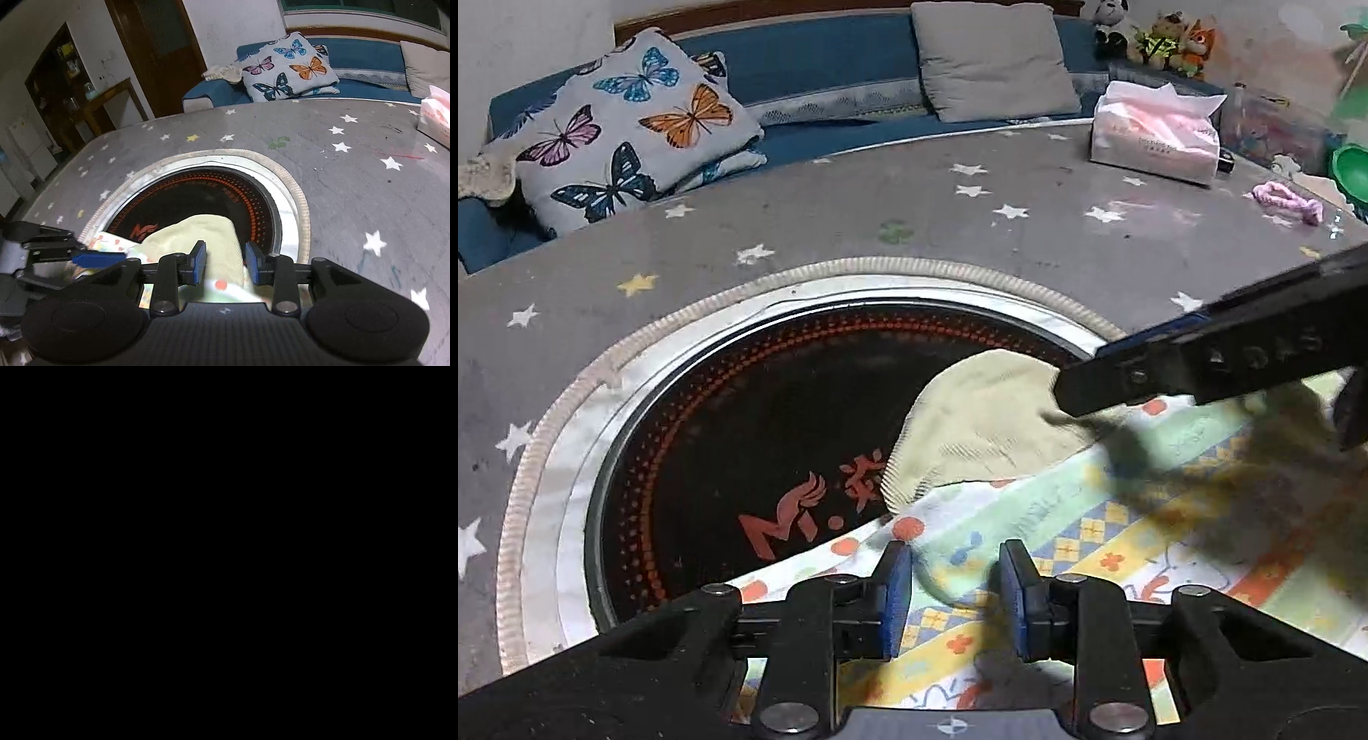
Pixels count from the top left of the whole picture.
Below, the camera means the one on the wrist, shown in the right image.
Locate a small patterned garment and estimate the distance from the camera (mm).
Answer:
(1103, 539), 163 mm

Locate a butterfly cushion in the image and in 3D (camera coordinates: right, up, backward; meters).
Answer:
(639,129), at (-0.655, 0.584, -1.153)

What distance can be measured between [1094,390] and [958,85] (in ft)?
5.951

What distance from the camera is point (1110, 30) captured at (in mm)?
1985

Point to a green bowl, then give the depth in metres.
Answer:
[1365,173], 1.338 metres

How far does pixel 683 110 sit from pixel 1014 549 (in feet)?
4.653

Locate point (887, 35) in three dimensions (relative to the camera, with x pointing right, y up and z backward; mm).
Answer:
(-104, 1112, -1640)

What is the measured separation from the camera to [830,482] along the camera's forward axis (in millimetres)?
207

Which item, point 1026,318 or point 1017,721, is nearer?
point 1017,721

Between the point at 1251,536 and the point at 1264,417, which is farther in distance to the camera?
the point at 1264,417

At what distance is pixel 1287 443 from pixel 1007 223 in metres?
0.235

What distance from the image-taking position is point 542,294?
0.314 meters

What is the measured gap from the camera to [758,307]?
0.290m

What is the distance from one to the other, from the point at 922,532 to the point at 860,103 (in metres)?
1.802

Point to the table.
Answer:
[458,356]

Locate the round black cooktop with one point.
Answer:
(769, 448)

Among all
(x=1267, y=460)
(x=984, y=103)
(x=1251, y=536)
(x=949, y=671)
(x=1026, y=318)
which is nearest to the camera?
(x=949, y=671)

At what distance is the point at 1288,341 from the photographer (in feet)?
0.395

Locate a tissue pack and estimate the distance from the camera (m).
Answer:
(1156,135), 0.449 m

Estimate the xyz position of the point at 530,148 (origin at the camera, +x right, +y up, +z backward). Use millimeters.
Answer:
(-922, 548, -1051)

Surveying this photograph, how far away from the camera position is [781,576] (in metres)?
0.169

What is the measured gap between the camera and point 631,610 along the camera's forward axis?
0.162m

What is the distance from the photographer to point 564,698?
53 mm
